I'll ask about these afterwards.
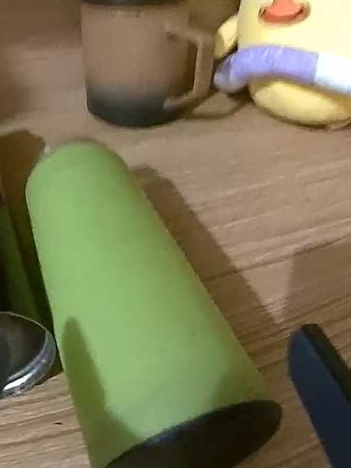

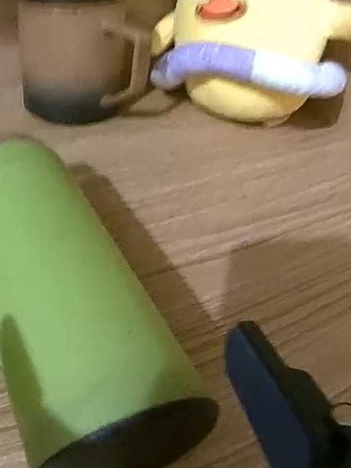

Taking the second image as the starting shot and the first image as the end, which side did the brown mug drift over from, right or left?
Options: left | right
left
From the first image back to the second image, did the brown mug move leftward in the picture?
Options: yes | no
yes
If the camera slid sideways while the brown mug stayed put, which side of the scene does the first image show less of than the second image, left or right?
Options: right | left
right
